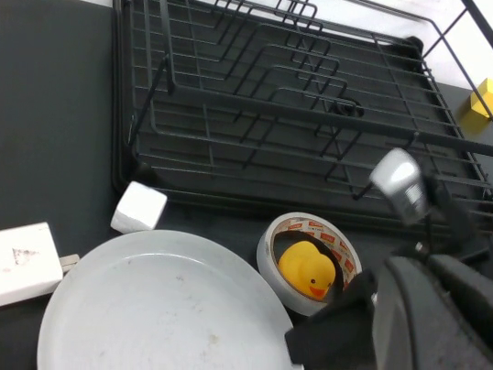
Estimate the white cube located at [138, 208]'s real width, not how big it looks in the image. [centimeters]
about 4 centimeters
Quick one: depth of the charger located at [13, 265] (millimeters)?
about 384 millimeters
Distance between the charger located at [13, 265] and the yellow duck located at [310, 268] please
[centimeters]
about 24 centimeters
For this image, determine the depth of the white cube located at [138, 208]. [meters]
about 0.44 meters
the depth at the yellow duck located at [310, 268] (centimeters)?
about 47 centimeters
